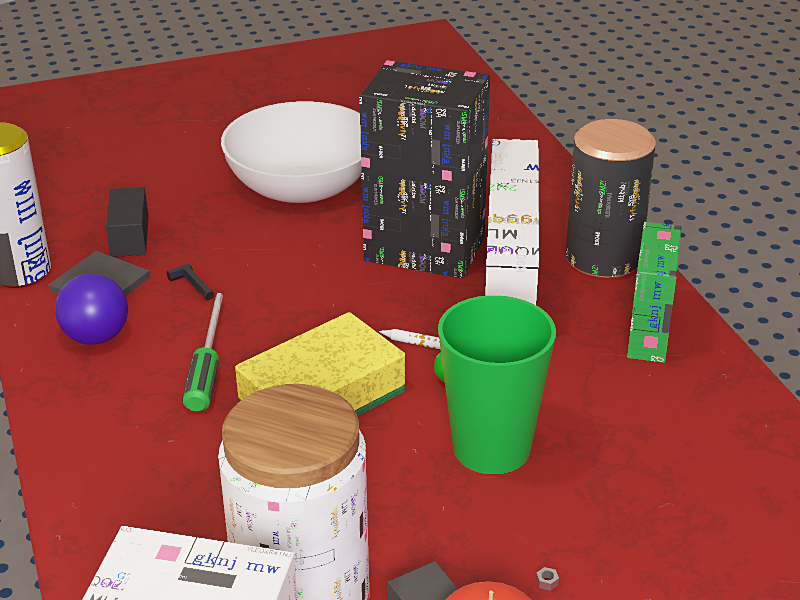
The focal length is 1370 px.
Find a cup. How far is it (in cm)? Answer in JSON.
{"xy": [494, 391], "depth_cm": 91.8}
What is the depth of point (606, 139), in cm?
111.9
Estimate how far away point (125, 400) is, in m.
1.043
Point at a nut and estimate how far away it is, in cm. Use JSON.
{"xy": [547, 574], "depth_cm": 89.1}
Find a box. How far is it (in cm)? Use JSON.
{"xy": [424, 167], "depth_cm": 112.1}
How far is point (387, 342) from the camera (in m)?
1.038
